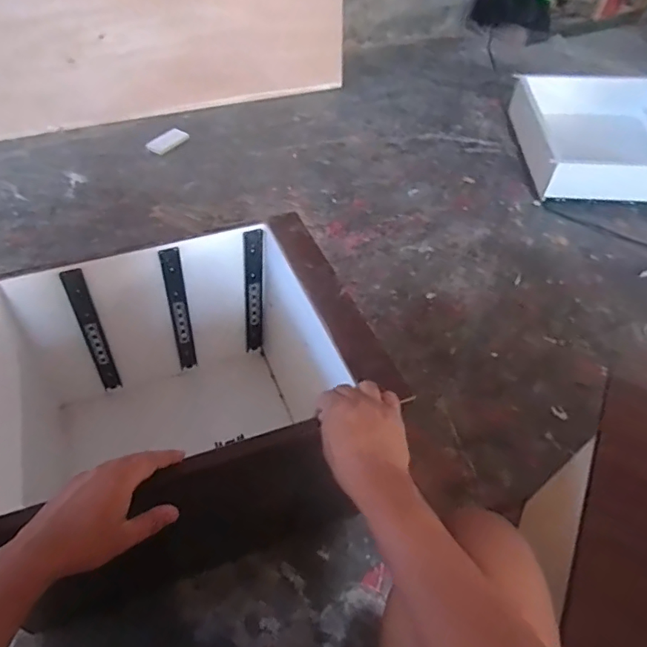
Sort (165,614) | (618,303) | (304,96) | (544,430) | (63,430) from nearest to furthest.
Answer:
(165,614) → (63,430) → (544,430) → (618,303) → (304,96)

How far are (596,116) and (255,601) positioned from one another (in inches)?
73.97

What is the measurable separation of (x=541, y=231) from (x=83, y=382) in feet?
4.585

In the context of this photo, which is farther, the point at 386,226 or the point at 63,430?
the point at 386,226

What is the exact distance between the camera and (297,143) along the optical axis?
1.898 metres

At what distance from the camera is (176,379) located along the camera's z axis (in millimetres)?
1117

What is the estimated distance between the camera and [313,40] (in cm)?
223.5

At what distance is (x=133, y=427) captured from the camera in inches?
43.67

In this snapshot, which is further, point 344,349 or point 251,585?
point 251,585

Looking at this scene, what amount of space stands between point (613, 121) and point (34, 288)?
1.928 meters

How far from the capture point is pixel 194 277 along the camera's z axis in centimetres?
90.7

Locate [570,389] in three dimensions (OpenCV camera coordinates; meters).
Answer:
(0.557, 0.144, 1.238)

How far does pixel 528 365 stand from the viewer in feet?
4.206

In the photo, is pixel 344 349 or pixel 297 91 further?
pixel 297 91

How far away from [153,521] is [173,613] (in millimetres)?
449

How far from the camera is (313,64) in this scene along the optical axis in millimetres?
2283

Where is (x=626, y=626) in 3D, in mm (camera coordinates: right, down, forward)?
(316, 319, 598)

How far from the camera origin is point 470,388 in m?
1.224

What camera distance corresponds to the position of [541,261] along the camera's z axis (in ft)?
5.099

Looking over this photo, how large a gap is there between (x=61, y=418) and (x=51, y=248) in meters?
0.600

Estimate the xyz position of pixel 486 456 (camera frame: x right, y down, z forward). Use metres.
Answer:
(0.331, 0.273, 1.111)

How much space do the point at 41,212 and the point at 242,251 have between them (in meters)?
1.020

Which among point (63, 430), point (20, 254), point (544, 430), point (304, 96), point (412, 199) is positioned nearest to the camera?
point (63, 430)
